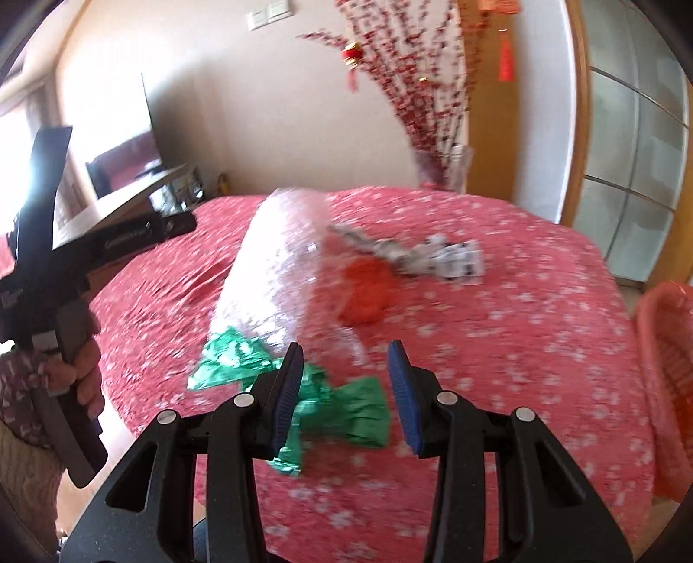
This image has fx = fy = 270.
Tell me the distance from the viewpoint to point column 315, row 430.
0.142 metres
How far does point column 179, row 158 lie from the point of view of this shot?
1.090 metres
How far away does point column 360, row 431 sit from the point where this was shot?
0.137 metres
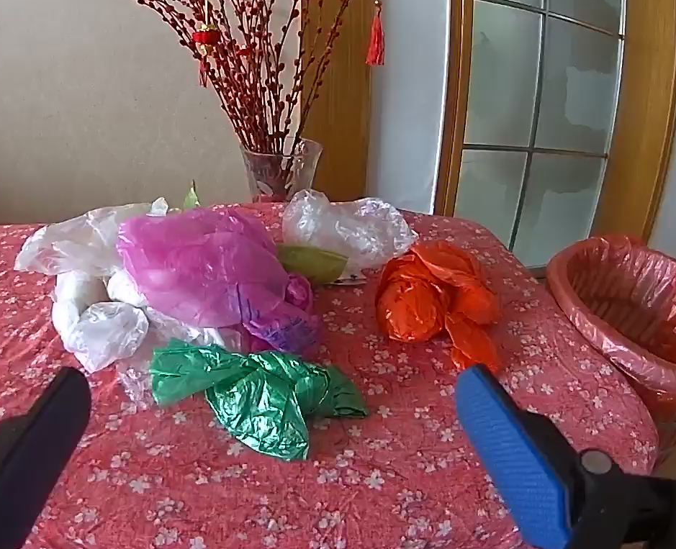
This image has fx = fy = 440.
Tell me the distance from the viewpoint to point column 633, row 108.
1.374 metres
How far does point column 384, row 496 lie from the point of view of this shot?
0.229 metres
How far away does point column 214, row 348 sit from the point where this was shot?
0.283 metres
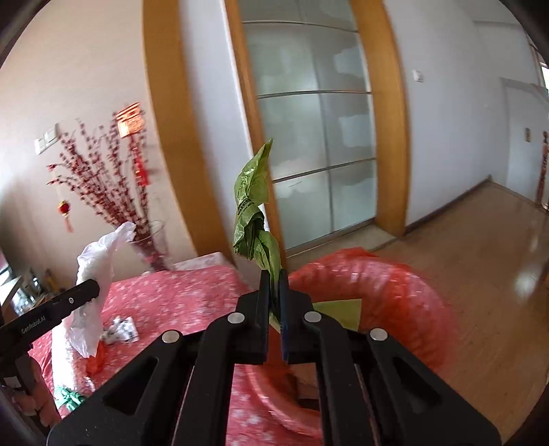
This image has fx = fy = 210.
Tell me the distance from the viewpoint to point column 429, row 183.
1.360 metres
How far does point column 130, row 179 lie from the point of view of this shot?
0.711 metres
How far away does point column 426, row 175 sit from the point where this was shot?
1.314 metres
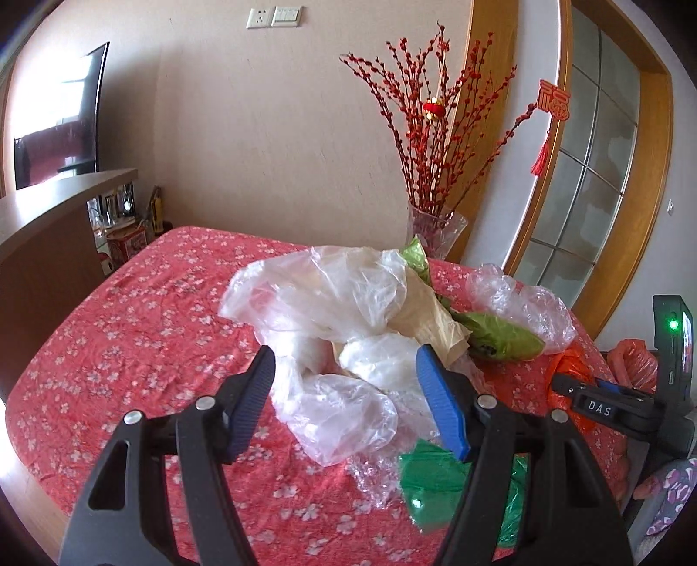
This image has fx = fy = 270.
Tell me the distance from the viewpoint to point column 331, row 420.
0.138 metres
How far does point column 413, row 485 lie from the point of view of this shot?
0.114 metres
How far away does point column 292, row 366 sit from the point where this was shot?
0.161 metres
